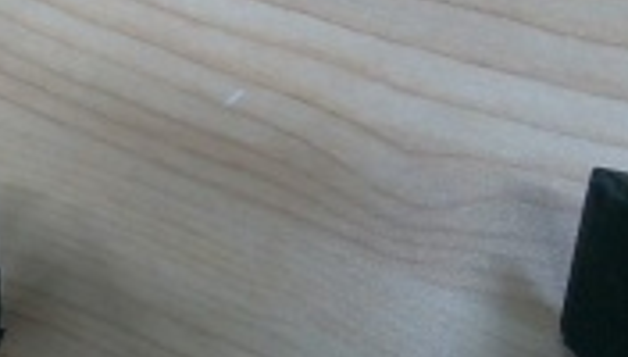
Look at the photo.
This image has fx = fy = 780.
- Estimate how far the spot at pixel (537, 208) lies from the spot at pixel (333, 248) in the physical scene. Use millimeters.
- 30 mm
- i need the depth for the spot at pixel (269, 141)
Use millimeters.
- 116 mm
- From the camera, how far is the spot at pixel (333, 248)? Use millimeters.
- 109 mm
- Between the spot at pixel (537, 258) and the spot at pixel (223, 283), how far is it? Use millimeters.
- 43 mm
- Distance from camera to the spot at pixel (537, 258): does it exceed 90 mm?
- yes
